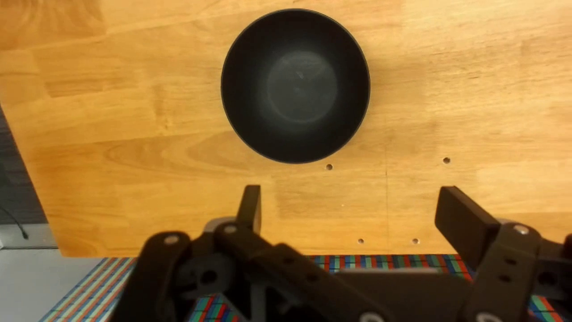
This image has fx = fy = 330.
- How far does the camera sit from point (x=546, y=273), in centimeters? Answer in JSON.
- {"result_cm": 11.2}
